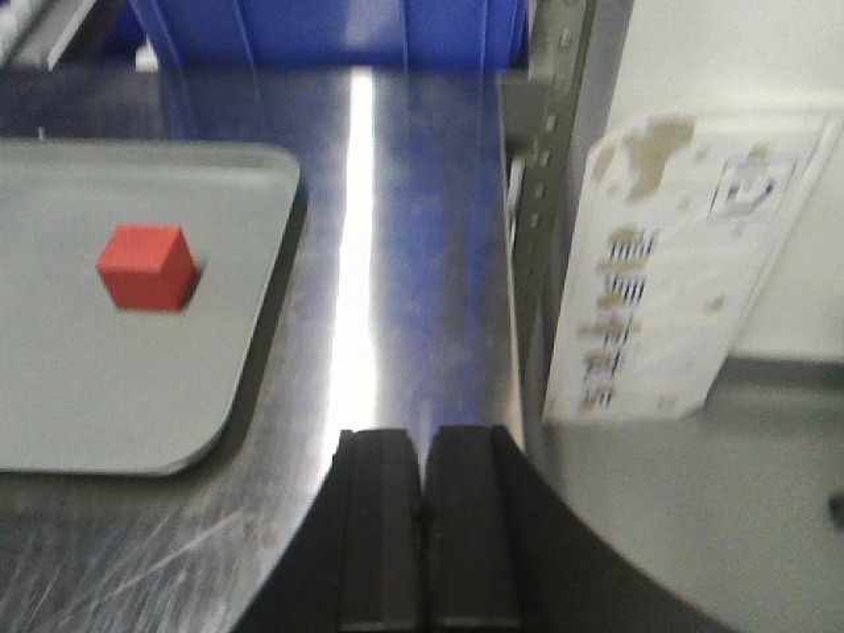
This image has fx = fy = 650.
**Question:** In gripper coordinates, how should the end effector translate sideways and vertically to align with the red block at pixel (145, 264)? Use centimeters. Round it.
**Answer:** 14 centimeters left, 4 centimeters down

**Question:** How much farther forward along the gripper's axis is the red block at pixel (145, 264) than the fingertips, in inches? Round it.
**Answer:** ~9 inches

